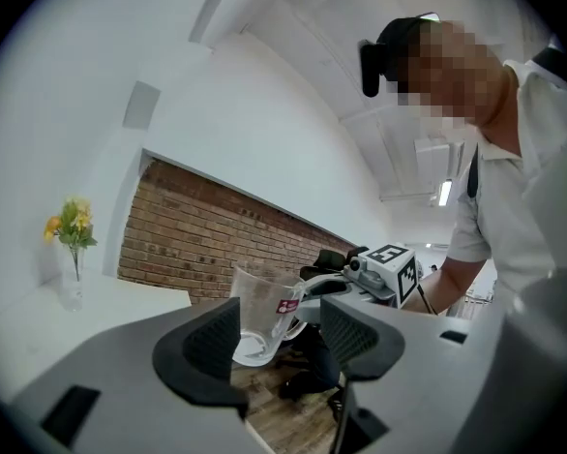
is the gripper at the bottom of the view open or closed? the gripper is open, with a gap between its two dark jaws.
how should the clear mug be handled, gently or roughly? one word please gently
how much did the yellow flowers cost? can't tell from the photo
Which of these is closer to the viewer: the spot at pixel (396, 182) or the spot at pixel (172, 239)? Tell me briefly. Closer: the spot at pixel (172, 239)
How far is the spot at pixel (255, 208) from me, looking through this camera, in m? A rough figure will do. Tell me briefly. 1.2 m, roughly.
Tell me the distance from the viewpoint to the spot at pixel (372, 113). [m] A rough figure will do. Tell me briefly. Its depth is about 1.6 m.
